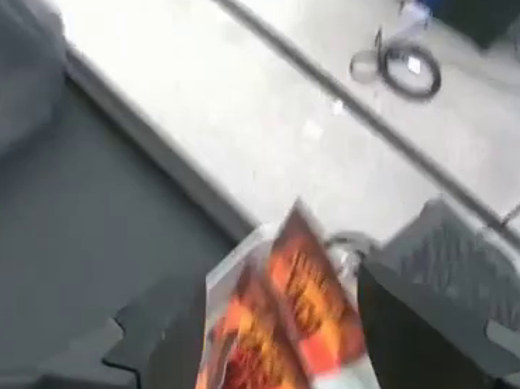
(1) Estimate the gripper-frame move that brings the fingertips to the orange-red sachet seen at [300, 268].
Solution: 0.9 inches to the right, then 2.6 inches down, then 4.9 inches forward
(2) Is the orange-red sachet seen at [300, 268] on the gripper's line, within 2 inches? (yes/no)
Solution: no
